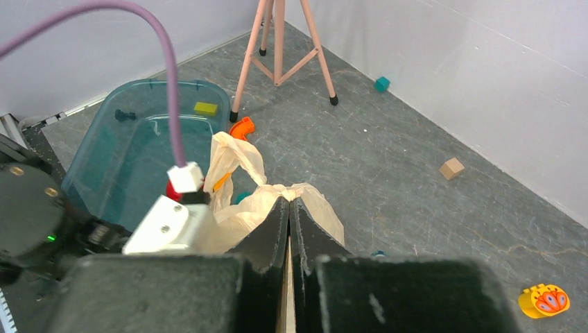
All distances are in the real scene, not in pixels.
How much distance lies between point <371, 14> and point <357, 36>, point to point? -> 2.7 inches.
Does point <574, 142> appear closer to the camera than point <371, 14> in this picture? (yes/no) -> Yes.
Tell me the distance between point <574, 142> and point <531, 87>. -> 4.8 inches.
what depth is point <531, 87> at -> 20.9 inches.
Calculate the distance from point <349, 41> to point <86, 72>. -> 25.9 inches.
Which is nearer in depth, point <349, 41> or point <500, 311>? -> Point <500, 311>.
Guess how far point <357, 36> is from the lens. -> 29.6 inches.
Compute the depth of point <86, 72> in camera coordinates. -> 28.2 inches.
